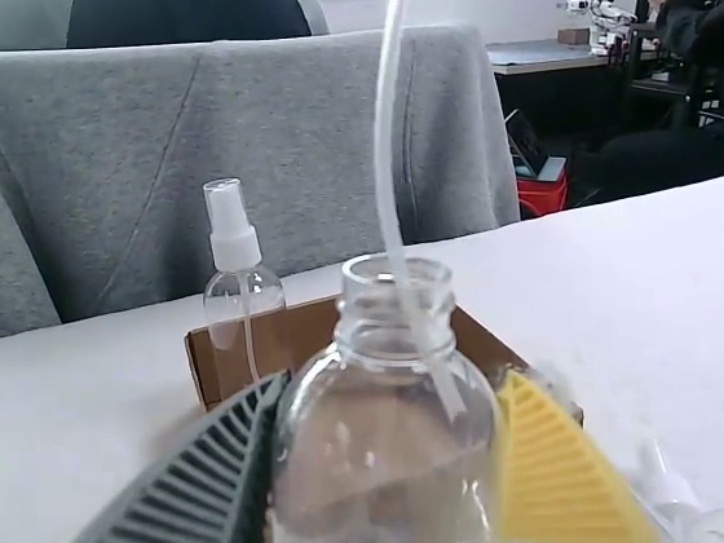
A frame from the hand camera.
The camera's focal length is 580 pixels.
pixel x=42, y=485 distance from viewpoint (metres) ... 0.32
depth at the grey cloth seen at x=195, y=149 (metres) ... 0.48
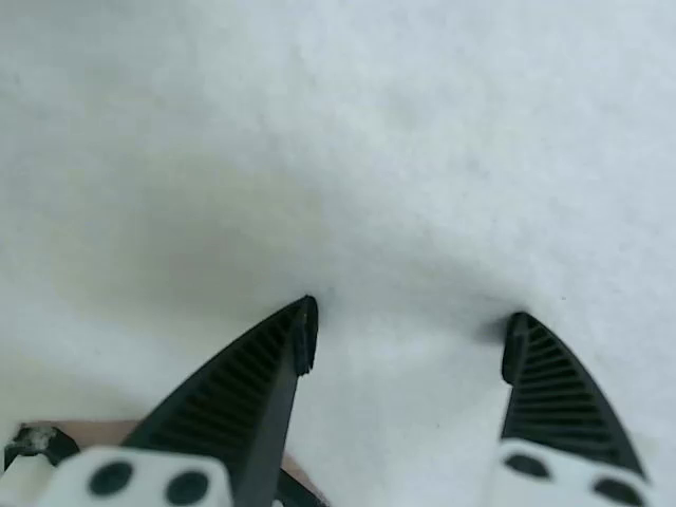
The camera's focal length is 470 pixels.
the bare table seen at x=317, y=127 distance from viewpoint (metres) ... 0.10
depth at pixel x=628, y=34 (metres) ... 0.09
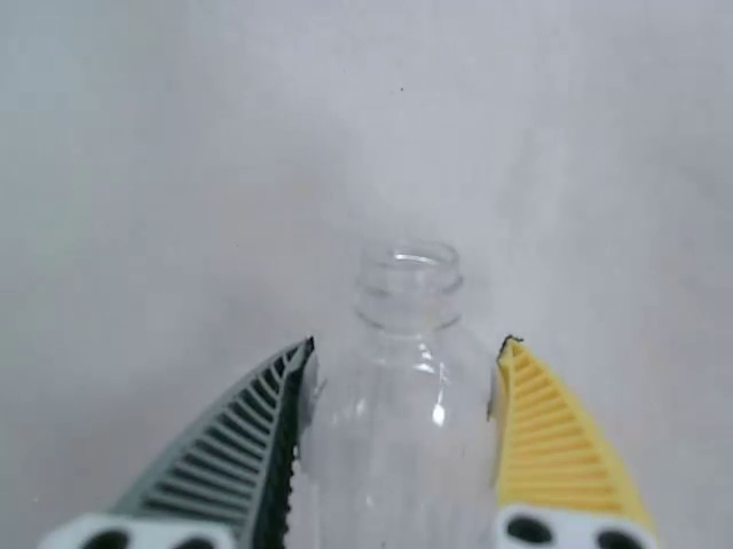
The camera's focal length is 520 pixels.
pixel x=577, y=332 distance from viewpoint (metres) ... 0.15
depth at pixel x=653, y=159 (metres) ... 0.15
